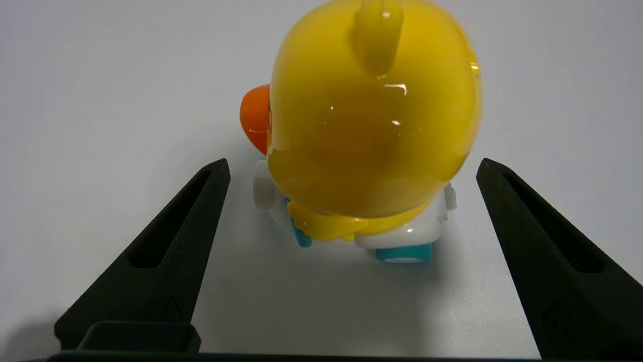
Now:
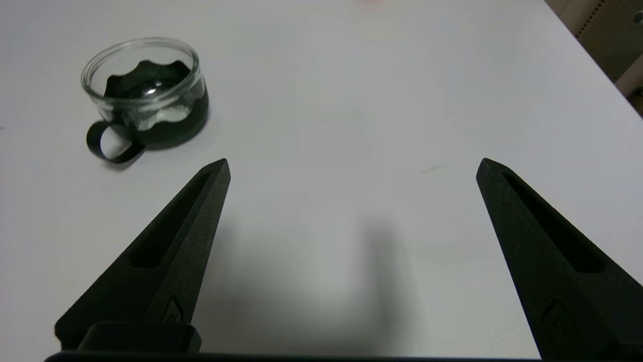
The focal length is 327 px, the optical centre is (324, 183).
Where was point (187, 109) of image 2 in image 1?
out of view
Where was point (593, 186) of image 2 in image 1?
out of view
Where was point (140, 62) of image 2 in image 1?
out of view
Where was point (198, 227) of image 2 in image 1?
on the gripper
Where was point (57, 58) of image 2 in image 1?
out of view
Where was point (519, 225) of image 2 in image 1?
on the gripper
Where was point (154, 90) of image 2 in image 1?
out of view
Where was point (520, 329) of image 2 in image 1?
out of view
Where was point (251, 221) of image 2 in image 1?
out of view
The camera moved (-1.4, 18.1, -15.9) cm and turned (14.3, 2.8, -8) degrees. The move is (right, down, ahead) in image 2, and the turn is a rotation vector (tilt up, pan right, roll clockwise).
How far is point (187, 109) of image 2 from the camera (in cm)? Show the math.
In image 1: out of view, so can't triangulate
Estimated depth ~ 22.6 cm
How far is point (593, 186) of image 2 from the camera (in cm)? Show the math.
In image 1: out of view, so can't triangulate
Estimated depth ~ 24.6 cm
